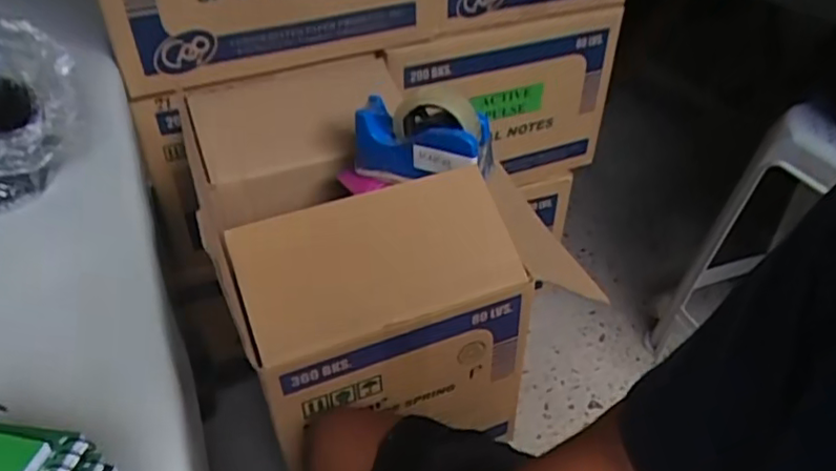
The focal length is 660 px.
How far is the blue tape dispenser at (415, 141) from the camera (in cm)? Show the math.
Opposite edges: (355, 140), (491, 130)
True size ≈ 15.8 cm
Size in the image = sqrt((491 - 355)^2 + (140 - 130)^2) = 136 px
Distance = focal length * true size / size in the image = 660 * 15.8 / 136 = 76.7 cm
